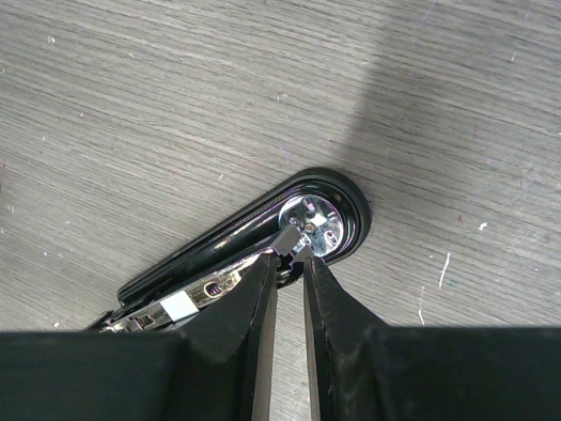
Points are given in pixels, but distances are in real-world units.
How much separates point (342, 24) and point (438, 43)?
34 mm

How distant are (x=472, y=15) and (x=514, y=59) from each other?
0.065 ft

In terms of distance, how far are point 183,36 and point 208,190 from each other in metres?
0.07

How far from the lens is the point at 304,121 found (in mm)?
170

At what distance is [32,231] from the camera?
26.2cm

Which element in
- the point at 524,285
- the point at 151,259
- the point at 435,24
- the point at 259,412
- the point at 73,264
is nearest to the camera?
the point at 259,412

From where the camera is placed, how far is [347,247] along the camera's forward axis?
0.568ft

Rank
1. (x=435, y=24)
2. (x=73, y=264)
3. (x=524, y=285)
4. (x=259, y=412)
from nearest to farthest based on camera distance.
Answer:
1. (x=259, y=412)
2. (x=435, y=24)
3. (x=524, y=285)
4. (x=73, y=264)

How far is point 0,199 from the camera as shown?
0.26 meters

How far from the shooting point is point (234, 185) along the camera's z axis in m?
0.19

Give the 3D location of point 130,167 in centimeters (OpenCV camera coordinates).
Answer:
(-7.5, -2.2, 21.3)

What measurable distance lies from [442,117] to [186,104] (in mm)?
108

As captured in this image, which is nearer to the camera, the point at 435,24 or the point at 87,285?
the point at 435,24

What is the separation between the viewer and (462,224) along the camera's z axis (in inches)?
6.34

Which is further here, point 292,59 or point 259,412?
point 292,59

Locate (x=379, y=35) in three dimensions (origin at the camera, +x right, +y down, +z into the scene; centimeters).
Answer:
(3.5, -6.2, 14.7)

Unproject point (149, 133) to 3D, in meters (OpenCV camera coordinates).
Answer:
(-0.062, -0.037, 0.201)

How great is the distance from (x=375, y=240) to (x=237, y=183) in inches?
2.63

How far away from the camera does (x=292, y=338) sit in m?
0.22

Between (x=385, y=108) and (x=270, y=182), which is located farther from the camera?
(x=270, y=182)

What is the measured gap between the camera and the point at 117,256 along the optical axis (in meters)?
0.24

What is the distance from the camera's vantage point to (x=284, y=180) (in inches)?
7.21

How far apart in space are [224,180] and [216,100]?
0.117 ft
